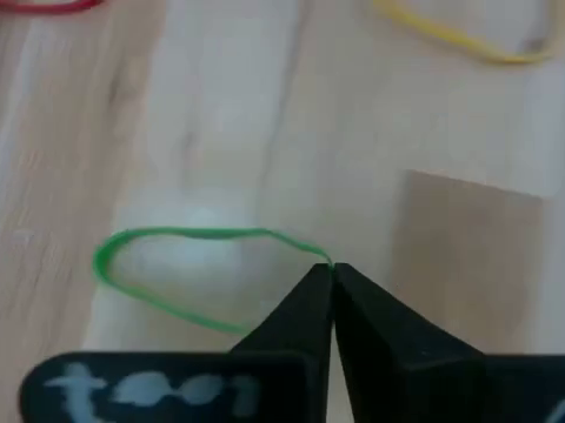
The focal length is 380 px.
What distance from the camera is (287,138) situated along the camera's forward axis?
12.0cm

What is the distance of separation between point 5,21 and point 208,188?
8.9 centimetres

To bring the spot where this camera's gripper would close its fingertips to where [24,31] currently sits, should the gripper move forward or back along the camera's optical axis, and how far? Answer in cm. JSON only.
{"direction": "forward", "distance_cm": 2.1}

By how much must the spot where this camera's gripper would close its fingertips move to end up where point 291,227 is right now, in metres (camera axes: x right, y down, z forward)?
(-0.013, -0.015, 0.009)

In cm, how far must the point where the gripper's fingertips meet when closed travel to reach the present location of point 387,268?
1.8

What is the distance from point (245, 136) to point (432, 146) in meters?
0.059

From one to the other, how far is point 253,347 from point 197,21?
10.9cm

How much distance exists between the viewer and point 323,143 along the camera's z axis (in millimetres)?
120

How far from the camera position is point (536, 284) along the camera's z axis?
111 mm

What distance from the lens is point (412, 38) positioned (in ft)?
0.398

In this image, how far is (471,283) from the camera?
112 mm

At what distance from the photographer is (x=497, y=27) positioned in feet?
0.393

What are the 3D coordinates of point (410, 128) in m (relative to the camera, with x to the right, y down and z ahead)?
(0.040, -0.026, 0.118)

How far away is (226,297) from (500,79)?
11.1 centimetres

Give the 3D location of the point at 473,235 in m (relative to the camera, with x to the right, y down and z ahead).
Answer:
(0.059, 0.007, 0.114)

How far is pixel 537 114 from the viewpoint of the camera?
0.116m

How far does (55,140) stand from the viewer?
4.92 inches

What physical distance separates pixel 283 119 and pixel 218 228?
40mm

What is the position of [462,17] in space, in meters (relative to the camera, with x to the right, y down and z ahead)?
(0.058, -0.063, 0.121)

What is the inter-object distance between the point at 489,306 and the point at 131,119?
0.126 metres

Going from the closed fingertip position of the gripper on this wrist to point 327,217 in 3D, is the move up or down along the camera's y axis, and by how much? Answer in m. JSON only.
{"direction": "up", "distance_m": 0.018}

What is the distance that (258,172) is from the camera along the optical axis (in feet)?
0.393
